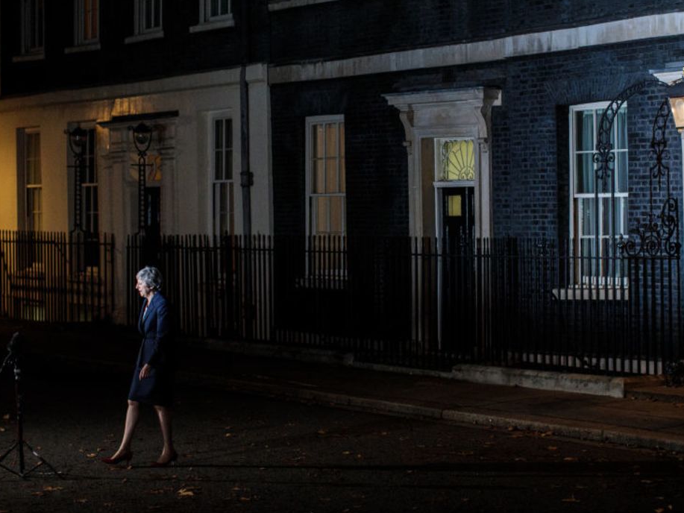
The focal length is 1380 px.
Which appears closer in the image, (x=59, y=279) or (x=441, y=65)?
(x=441, y=65)

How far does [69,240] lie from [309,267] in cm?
650

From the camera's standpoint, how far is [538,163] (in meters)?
17.3

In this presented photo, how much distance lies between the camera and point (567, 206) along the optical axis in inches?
675

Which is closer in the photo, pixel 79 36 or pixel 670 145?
pixel 670 145

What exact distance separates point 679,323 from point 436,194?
15.7 ft

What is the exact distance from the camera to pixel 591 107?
664 inches

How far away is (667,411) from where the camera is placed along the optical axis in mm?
13507

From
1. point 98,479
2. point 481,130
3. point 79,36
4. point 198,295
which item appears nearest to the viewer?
point 98,479

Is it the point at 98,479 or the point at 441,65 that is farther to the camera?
the point at 441,65

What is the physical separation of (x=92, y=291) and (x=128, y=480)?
47.8 feet

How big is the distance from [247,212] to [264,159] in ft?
2.99

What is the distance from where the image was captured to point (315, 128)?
21.2m

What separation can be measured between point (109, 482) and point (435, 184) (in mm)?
9480

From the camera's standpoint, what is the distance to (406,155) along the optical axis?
764 inches

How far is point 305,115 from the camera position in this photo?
21.1 metres

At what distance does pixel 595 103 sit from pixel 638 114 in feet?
2.68

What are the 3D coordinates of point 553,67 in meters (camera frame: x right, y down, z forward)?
(2.63, -2.35, 17.09)

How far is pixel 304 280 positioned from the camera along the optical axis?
820 inches

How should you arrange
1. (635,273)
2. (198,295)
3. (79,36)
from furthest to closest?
1. (79,36)
2. (198,295)
3. (635,273)

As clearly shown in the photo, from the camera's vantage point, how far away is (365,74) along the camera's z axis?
19.9m

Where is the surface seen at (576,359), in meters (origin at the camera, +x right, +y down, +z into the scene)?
(2.83, 1.25, 16.60)

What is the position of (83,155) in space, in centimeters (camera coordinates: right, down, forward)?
(-481, -188, 2588)
